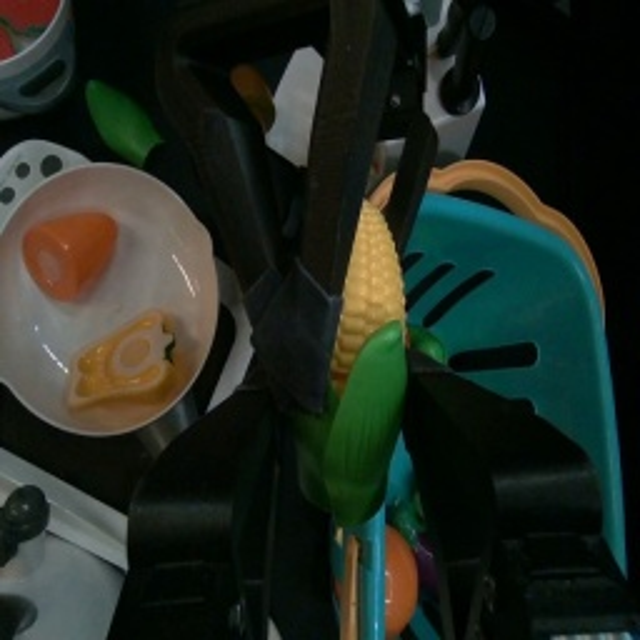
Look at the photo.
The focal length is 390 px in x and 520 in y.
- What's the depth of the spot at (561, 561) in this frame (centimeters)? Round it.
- That's 7 centimeters.
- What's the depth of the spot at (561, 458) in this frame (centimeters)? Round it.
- It's roughly 7 centimeters from the lens.
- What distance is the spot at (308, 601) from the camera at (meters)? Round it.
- Its depth is about 0.27 meters.
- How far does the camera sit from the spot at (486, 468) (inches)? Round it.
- 3 inches from the camera.
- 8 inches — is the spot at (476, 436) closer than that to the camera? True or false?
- True.
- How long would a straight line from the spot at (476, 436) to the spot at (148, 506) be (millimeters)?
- They're about 66 millimeters apart.
